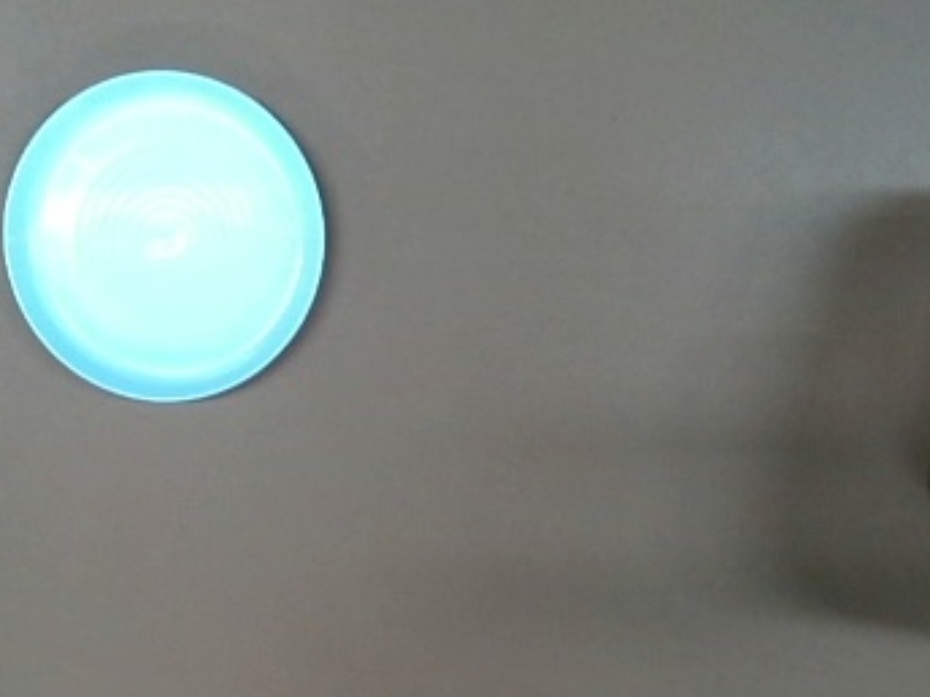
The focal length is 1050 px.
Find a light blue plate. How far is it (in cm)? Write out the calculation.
Pixel: (163, 206)
Endpoints: (163, 71), (163, 401)
Apparent size = 401 - 71 = 330 px
Actual size ≈ 18.4 cm
Depth = focal length · actual size / apparent size = 1050 · 18.4 / 330 = 58.5 cm
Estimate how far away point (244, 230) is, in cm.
60.0
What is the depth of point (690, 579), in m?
0.635
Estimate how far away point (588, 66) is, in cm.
58.3
